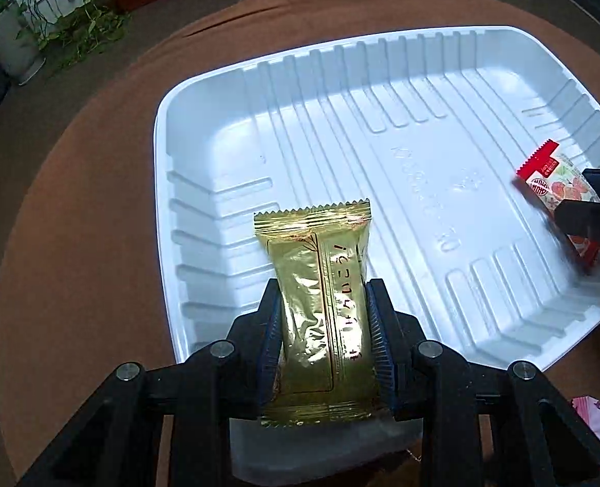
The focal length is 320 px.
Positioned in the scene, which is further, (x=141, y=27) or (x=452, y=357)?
(x=141, y=27)

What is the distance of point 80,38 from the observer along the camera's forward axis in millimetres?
1261

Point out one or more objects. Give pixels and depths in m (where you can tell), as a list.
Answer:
- white ribbed tray (386,111)
- gold snack packet (319,285): 0.116 m

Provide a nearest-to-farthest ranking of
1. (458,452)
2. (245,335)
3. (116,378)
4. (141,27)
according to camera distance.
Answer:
(458,452)
(116,378)
(245,335)
(141,27)

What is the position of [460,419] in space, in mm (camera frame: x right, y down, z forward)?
(32, 38, 53)

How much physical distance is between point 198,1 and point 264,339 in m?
1.906

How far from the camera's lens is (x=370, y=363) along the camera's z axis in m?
0.101

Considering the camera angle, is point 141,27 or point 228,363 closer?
point 228,363

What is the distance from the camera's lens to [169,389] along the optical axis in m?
0.072

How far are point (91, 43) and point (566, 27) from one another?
9.277 ft

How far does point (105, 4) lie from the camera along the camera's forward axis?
121.3 cm

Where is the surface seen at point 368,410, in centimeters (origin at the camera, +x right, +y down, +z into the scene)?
(2.3, 6.1, 10.1)

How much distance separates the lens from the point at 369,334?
0.105 meters

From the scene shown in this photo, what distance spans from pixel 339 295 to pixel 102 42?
2036 millimetres

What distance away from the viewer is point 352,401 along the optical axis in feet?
0.334

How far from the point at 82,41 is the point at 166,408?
7.073ft

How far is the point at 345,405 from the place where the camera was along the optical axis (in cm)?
10.3

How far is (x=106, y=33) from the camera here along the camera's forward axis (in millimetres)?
1313
